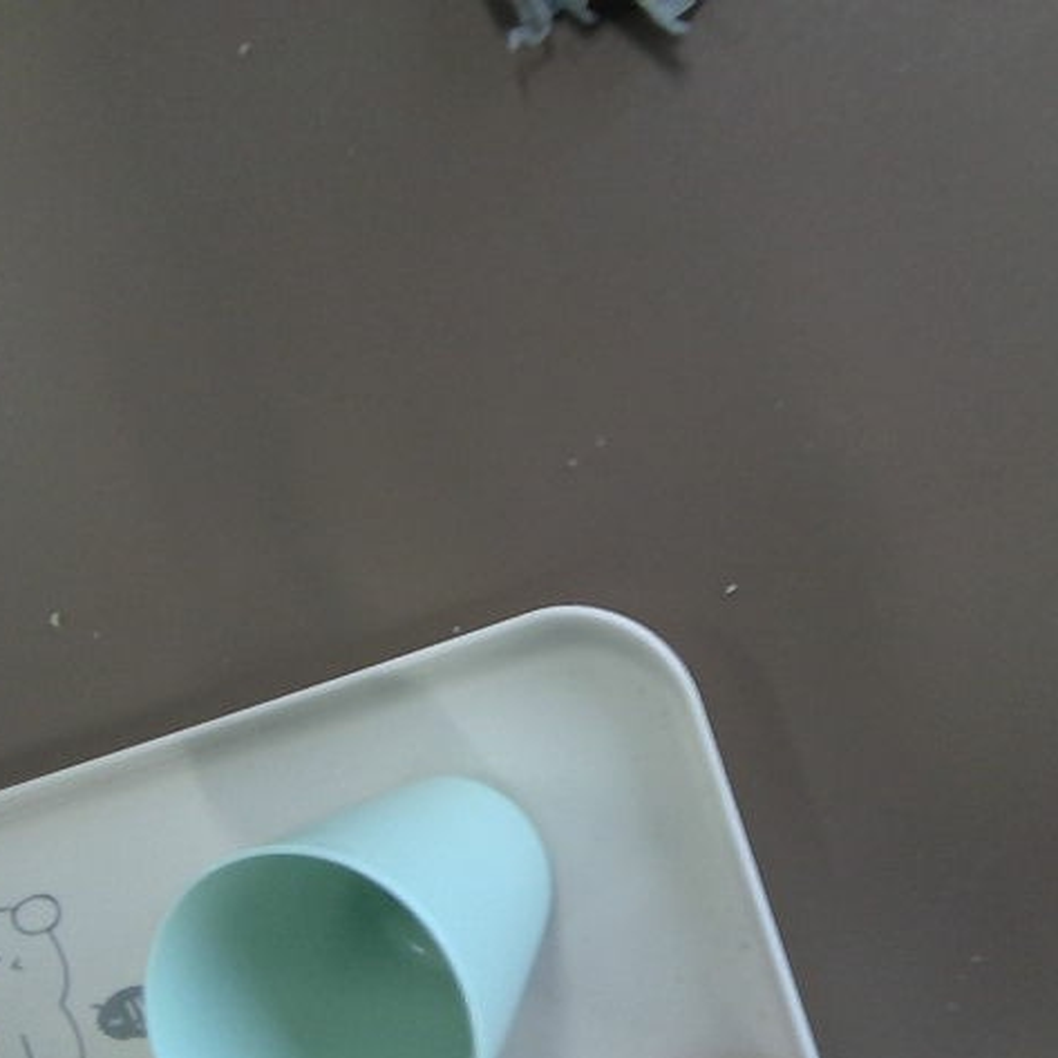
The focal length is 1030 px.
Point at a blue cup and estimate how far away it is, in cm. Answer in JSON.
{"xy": [421, 862], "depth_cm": 23.0}
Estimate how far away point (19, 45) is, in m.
0.31
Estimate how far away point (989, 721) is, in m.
0.25
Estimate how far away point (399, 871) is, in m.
0.22
